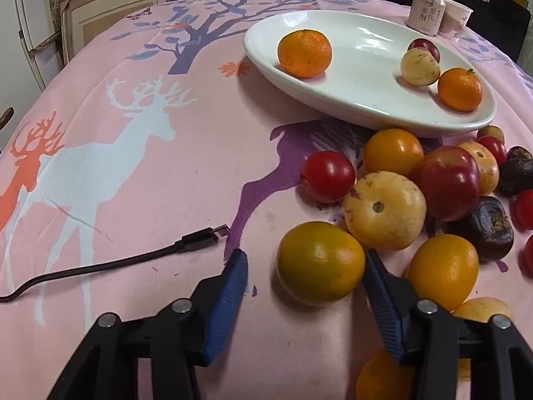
If a text caption were centered exactly between the yellow-green orange near x=321, y=269 and the paper cup, on which side of the caption would the yellow-green orange near x=321, y=269 be: right or left?
Left
From the camera's view, which side of the paper cup faces away from the yellow-green orange near x=321, y=269, left or right, so a sideways reach there won't hit the yellow-green orange near x=321, y=269?
Right
If this photo were printed on thin paper and viewed from the printed side, on which side would the white oval plate near x=351, y=114 be: right or left?
Right
To keep the part of the white oval plate near x=351, y=114 in the shot while discarding one half, right or left, which half goes?
Left
